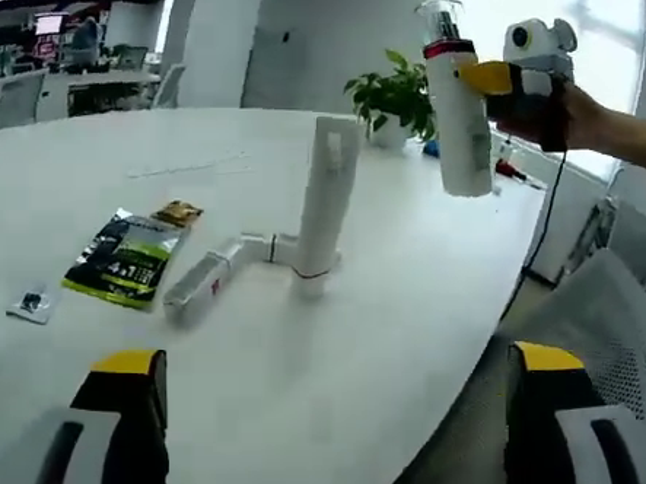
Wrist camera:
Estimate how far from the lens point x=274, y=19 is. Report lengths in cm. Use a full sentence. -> The range from the camera to point x=274, y=19 is 302.6 centimetres.
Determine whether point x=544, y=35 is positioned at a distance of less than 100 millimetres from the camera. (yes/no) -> No
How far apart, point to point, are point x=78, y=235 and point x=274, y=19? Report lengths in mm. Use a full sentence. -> The direct distance between point x=78, y=235 and point x=274, y=19 works out to 3834 millimetres.
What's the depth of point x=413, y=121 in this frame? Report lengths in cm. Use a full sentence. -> The estimated depth of point x=413, y=121 from the camera is 98.9 centimetres.
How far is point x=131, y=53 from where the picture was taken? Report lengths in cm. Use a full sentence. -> From the viewpoint of this photo, point x=131, y=53 is 266.5 centimetres away.
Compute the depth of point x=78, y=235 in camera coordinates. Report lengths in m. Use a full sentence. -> The estimated depth of point x=78, y=235 from the camera is 0.309 metres.
